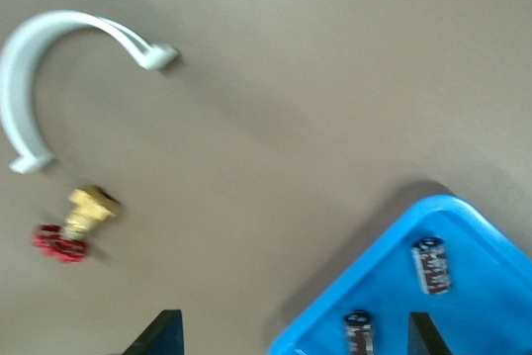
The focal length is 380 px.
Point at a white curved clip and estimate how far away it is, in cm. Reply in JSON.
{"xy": [34, 37], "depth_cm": 34.4}
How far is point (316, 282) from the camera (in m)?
0.395
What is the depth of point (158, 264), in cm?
40.8
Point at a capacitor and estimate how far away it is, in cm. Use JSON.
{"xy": [429, 252], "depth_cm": 34.0}
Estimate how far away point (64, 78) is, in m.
0.368
